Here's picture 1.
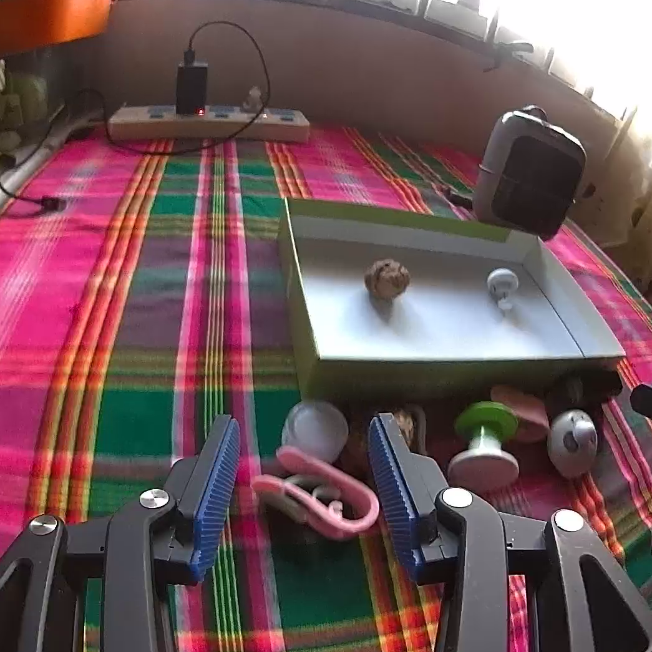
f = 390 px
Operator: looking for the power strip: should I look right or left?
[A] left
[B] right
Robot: [A] left
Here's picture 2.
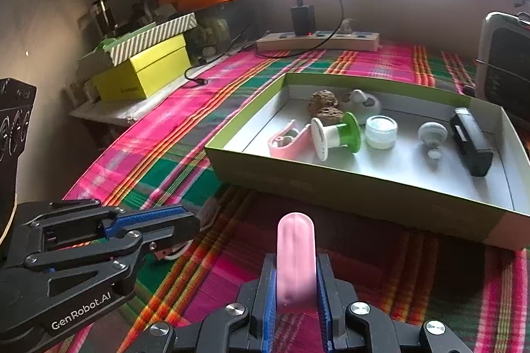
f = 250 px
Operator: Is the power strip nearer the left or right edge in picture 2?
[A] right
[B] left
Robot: [A] right
